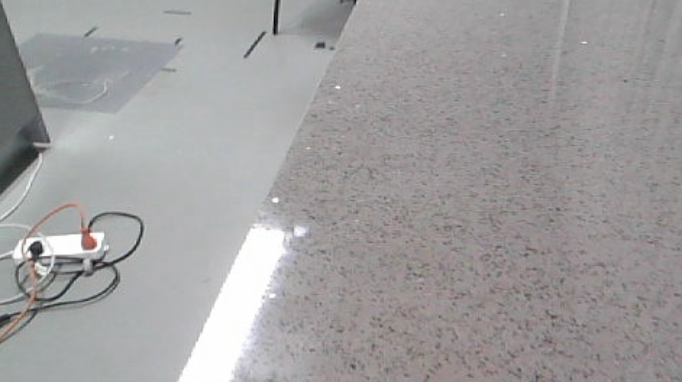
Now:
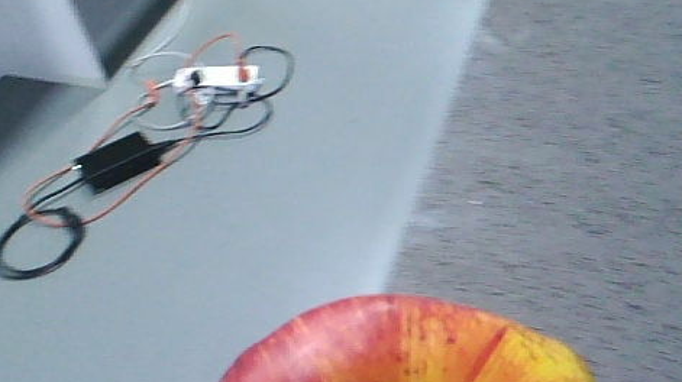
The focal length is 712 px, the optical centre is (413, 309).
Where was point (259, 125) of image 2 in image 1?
[105, 292]
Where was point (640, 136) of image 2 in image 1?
[402, 335]
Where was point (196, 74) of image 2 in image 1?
[36, 245]
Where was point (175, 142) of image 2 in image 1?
[11, 316]
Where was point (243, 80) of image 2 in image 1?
[89, 247]
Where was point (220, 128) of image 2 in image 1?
[61, 298]
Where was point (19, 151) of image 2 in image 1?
out of view
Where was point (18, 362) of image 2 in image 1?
out of view
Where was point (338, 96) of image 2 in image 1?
[190, 257]
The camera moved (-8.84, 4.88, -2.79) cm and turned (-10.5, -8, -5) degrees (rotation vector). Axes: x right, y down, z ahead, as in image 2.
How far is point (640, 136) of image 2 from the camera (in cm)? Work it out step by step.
In image 1: (402, 335)
Lens distortion: small
With the camera's turn undone = (402, 335) rotated by (10.5, 8, 5) degrees = (506, 207)
Disparity in x = 506 - 640 = -134 px
Pixels from centre = 506 - 413 = 93 px
Depth = (focal length * move right - pixels from centre * move ahead) / disparity = (712 * (-8.84) - 93 * (-2.79)) / (-134) = (-6294.08 - (-259.47)) / (-134) = -6034.61 / (-134) = 45.0 cm
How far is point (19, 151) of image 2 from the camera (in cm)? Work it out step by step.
In image 1: out of view, so can't triangulate
Depth by eye ~ 177.2 cm
